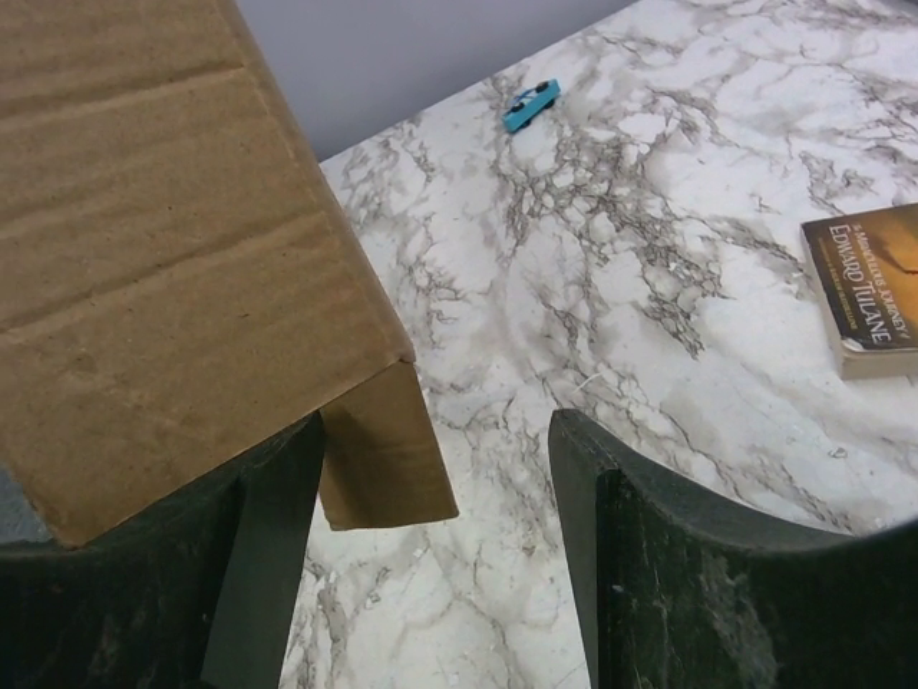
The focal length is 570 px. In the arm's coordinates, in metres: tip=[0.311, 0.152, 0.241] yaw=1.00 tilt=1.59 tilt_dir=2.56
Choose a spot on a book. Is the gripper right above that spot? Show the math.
Book: pixel (862, 257)
Spot straight below the gripper: (598, 630)
Offset right in the image ≈ 0.213 m
Offset up in the image ≈ 0.196 m
Image right, in the arm's axes = (cos(yaw), sin(yaw)) = (cos(1.00), sin(1.00)) = (0.540, 0.841)
Image up, in the arm's axes = (-sin(yaw), cos(yaw)) = (-0.841, 0.540)
Move = offset right × image right + offset up × image up = 0.213 × (0.540, 0.841) + 0.196 × (-0.841, 0.540) = (-0.050, 0.285) m
Goal = tip + move = (0.311, 0.152) + (-0.050, 0.285) = (0.261, 0.437) m
Distance to move = √((-0.050)² + 0.285²) = 0.289 m
Lined up (within 0.02 m)? 0.289 ≥ 0.02, so no
